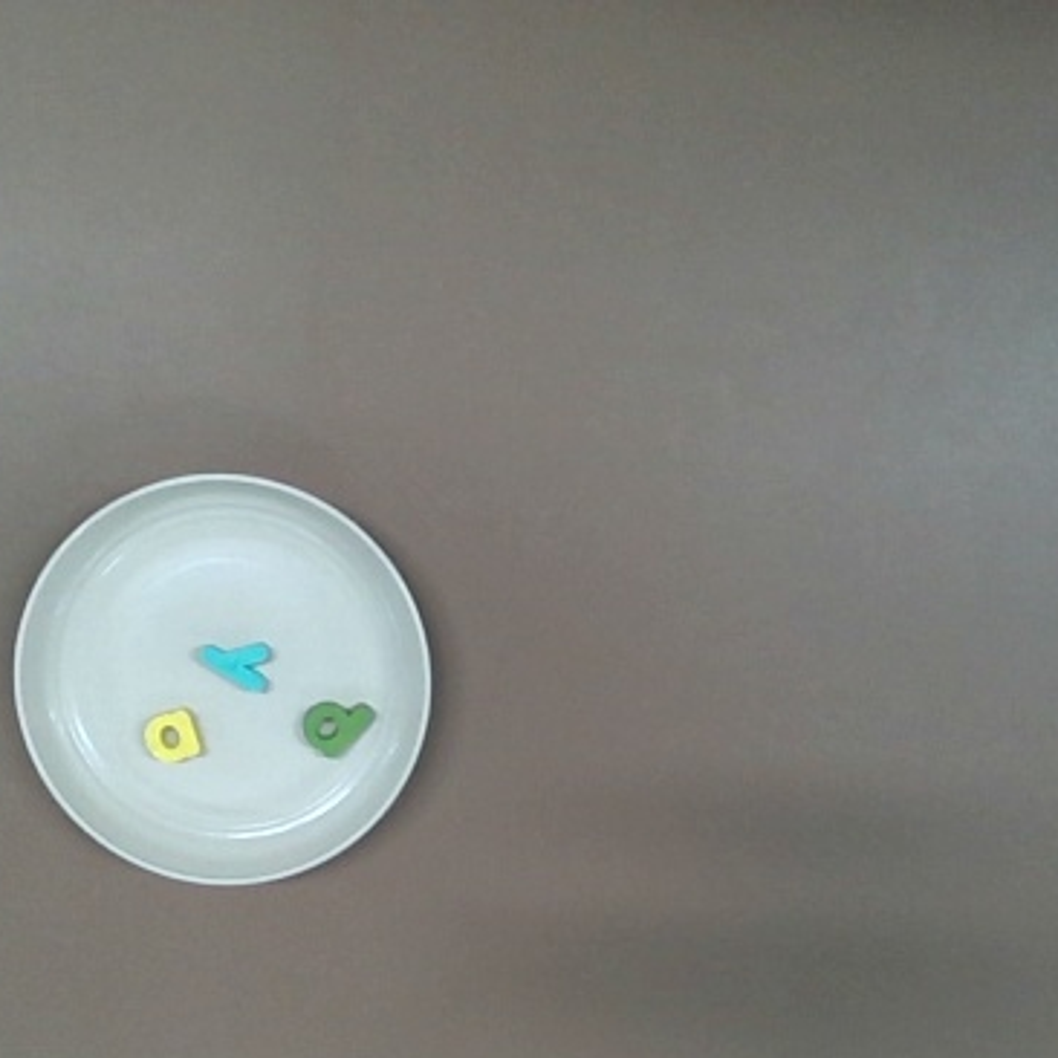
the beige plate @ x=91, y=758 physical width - 20 centimetres
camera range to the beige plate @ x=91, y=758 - 56 centimetres
